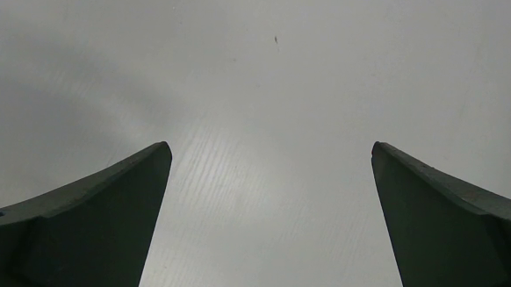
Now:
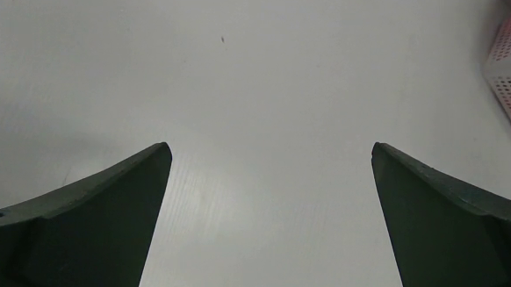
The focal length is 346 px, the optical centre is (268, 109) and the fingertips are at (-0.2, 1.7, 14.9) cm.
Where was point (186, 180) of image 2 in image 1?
[223, 171]
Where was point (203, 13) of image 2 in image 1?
[258, 10]
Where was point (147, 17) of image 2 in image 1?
[201, 10]
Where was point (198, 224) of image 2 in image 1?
[231, 217]
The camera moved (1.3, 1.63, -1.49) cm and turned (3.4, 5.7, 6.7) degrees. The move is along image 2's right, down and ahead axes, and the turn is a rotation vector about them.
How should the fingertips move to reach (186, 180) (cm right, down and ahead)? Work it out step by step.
In image 1: (223, 171)
Lens distortion: small
Without the rotation = (223, 171) rotated by (-3.4, -5.7, -6.7) degrees = (196, 201)
Shift in y = 201 − 180 = 21 px
Pixels from centre = 201 − 109 = 92 px
Depth = (focal length × move down − pixels from centre × move ahead) / shift = (346 × 1.63 − 92 × (-1.49)) / 21 = (563.98 − (-137.08)) / 21 = 701.06 / 21 = 33.4 cm
Right of the camera = (x − centre x) × depth / focal length = (186 − 268) × 33.4 / 346 = -7.9 cm
Down from the camera = (y − centre y) × depth / focal length = (180 − 109) × 33.4 / 346 = 6.9 cm
Offset = (right, down, depth) − fingertips = (-7.9, 6.9, 33.4) − (-0.2, 1.7, 14.9) = (-7.7, 5.2, 18.5) cm
Between the fingers? no
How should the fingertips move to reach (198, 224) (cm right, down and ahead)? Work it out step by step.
In image 1: (231, 217)
Lens distortion: small
Without the rotation = (231, 217) rotated by (-3.4, -5.7, -6.7) degrees = (209, 247)
Shift in y = 247 − 224 = 23 px
Pixels from centre = 247 − 109 = 138 px
Depth = (focal length × move down − pixels from centre × move ahead) / shift = (346 × 1.63 − 138 × (-1.49)) / 23 = (563.98 − (-205.62)) / 23 = 769.6 / 23 = 33.5 cm
Right of the camera = (x − centre x) × depth / focal length = (198 − 268) × 33.5 / 346 = -6.8 cm
Down from the camera = (y − centre y) × depth / focal length = (224 − 109) × 33.5 / 346 = 11.1 cm
Offset = (right, down, depth) − fingertips = (-6.8, 11.1, 33.5) − (-0.2, 1.7, 14.9) = (-6.6, 9.4, 18.6) cm
Between the fingers? no
